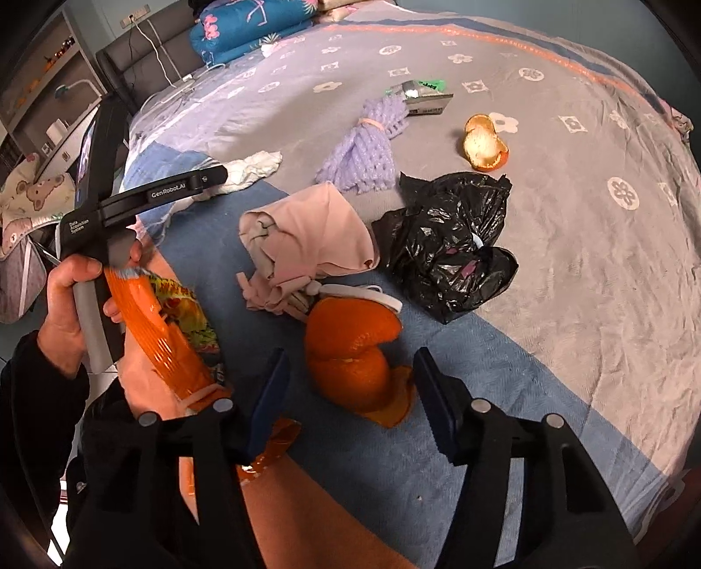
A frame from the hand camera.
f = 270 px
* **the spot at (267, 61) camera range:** 55 cm
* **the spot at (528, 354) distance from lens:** 12 cm
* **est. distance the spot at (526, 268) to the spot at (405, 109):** 19 cm
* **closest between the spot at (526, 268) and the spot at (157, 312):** the spot at (157, 312)
